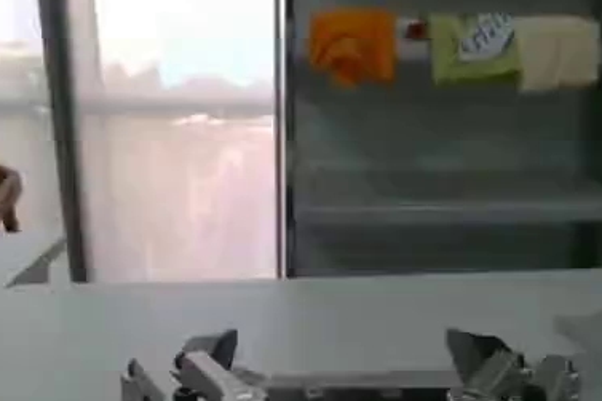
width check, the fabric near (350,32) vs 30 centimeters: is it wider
No

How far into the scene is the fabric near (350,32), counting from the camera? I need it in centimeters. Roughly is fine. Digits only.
108

